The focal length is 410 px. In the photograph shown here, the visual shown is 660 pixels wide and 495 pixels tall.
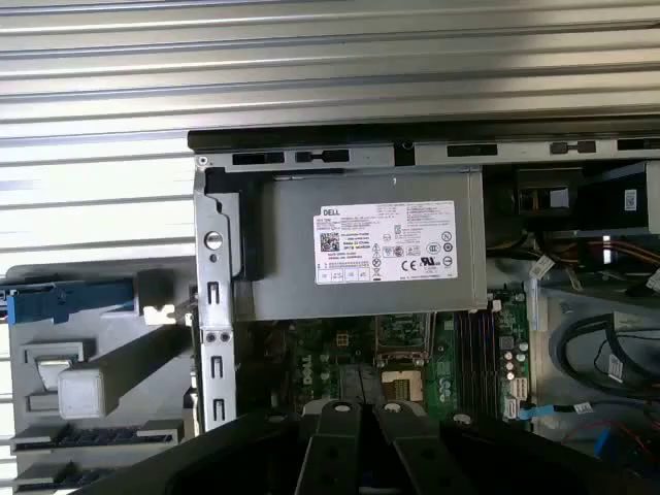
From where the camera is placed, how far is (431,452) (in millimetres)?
88

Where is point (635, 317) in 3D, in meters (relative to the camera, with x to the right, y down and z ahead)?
(0.247, 0.052, 0.326)

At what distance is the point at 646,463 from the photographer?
1.077 feet

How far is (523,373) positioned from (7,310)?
0.389 metres

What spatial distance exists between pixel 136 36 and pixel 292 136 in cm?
27.0

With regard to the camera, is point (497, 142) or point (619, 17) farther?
point (619, 17)

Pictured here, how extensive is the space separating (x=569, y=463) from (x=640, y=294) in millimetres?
252

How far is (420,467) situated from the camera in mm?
81

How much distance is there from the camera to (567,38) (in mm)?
379

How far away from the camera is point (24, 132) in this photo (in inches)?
14.80

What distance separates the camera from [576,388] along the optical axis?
38.2 centimetres

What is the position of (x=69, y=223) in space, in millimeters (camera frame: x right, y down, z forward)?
(-244, -27, 377)

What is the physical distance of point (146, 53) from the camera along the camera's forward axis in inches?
14.82

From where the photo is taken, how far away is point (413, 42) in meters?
0.378

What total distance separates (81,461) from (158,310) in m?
0.158

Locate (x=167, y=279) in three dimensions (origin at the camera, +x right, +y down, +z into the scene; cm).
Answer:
(-15.0, 2.5, 37.4)

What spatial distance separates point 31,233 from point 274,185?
0.967 ft

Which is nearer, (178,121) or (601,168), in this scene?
(601,168)

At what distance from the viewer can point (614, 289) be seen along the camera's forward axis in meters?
0.316

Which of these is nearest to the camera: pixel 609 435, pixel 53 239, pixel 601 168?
pixel 601 168

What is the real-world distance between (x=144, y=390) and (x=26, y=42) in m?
0.341

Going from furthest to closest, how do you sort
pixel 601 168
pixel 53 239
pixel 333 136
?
pixel 53 239 → pixel 601 168 → pixel 333 136

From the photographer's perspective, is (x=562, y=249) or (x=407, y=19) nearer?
(x=562, y=249)
